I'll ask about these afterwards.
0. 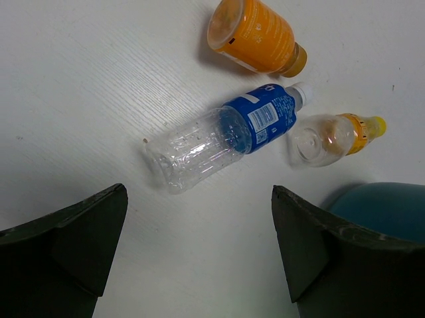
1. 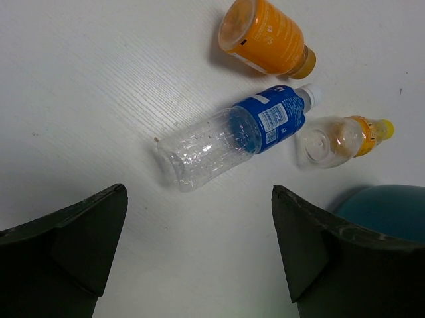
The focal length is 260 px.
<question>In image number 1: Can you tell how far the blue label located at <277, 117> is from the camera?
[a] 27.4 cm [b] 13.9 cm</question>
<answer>a</answer>
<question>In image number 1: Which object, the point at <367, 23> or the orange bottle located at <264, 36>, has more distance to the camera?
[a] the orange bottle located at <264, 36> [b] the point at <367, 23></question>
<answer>b</answer>
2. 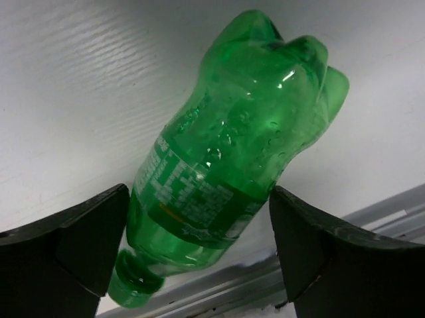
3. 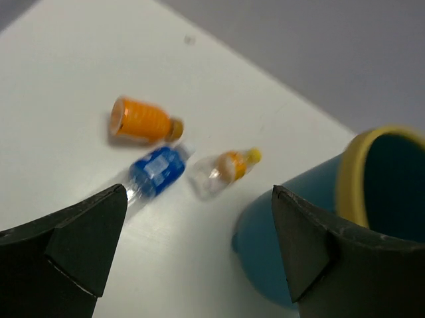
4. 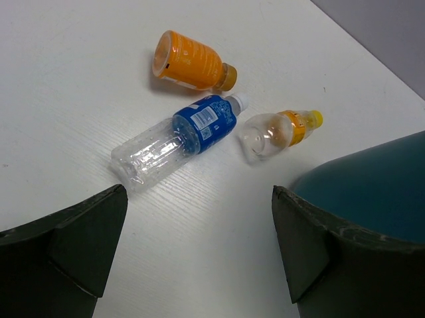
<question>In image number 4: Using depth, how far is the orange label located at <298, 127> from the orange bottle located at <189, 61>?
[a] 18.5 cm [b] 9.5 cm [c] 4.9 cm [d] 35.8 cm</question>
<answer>a</answer>
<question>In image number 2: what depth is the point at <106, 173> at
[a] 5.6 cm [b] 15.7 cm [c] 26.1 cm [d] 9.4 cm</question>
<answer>b</answer>
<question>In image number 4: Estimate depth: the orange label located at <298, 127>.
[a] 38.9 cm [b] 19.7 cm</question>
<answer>a</answer>
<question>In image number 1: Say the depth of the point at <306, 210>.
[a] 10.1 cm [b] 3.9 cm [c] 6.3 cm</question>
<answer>a</answer>
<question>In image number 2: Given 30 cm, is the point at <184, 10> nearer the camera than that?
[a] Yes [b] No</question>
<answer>a</answer>
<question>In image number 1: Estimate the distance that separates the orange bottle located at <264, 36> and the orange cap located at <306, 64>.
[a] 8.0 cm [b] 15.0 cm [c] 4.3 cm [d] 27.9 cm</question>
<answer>a</answer>
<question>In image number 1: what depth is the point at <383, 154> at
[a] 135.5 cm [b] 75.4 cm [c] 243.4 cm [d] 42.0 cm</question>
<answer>d</answer>
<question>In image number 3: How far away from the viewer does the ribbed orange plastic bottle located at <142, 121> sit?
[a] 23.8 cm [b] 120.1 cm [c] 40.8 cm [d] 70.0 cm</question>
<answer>c</answer>
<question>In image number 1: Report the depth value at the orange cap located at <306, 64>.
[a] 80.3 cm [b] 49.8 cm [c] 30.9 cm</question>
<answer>c</answer>
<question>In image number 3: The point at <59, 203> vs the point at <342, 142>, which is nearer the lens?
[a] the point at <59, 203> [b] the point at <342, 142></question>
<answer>a</answer>
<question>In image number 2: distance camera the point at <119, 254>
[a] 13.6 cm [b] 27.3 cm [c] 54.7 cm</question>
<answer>a</answer>
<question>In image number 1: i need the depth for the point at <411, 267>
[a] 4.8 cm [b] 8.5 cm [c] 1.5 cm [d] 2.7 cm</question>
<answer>a</answer>
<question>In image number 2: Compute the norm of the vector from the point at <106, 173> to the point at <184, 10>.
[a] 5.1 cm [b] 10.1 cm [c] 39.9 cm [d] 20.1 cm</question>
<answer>b</answer>
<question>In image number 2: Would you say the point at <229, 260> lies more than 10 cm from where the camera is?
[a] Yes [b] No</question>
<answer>a</answer>
